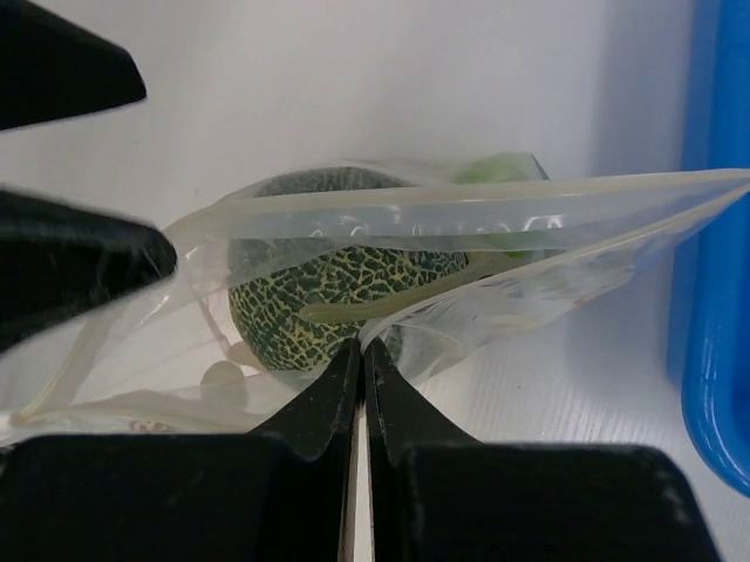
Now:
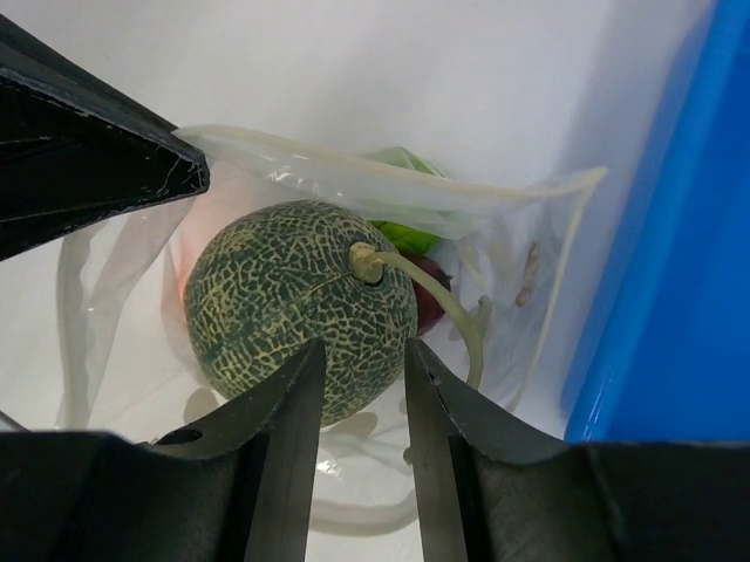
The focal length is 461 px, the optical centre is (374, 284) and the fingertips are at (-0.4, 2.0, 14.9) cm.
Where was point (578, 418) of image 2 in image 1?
[692, 376]
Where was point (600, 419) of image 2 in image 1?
[720, 371]
